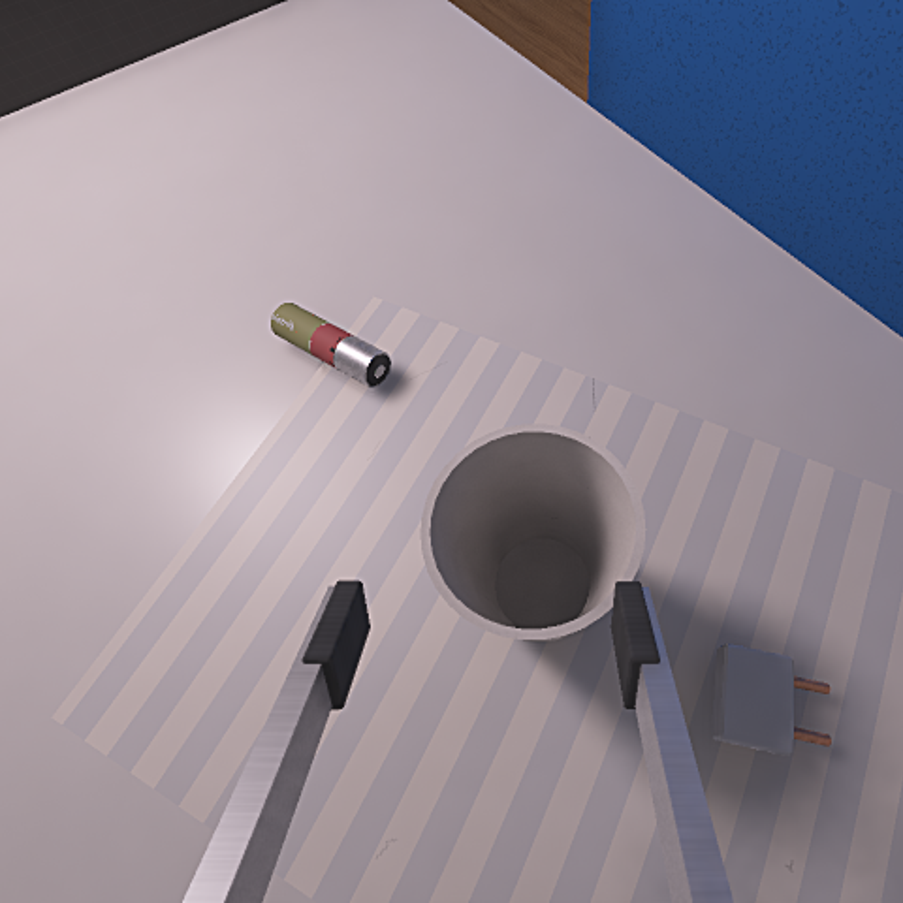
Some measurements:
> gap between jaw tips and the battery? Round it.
0.21 m
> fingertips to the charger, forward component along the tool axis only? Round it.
0.04 m
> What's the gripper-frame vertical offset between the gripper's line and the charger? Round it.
down 0.09 m
